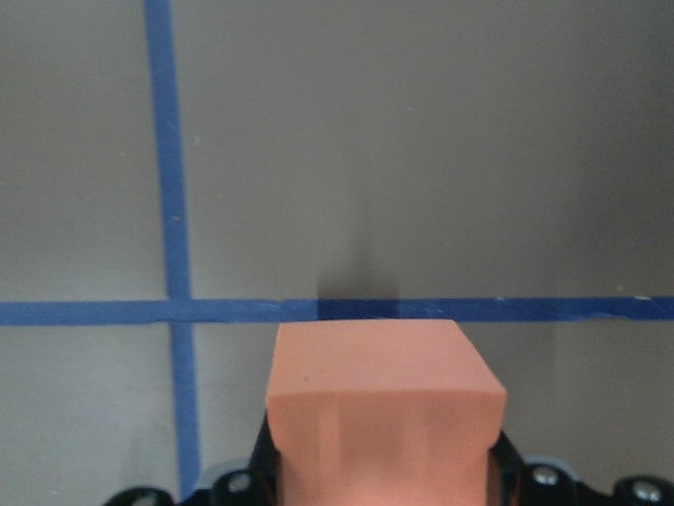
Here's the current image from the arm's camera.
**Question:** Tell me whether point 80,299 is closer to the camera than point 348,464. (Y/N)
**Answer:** N.

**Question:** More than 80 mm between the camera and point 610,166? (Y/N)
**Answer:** Y.

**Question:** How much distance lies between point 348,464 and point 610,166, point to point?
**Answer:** About 151 mm.

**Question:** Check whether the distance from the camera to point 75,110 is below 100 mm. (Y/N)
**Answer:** N.

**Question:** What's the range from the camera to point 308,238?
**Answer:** About 195 mm.

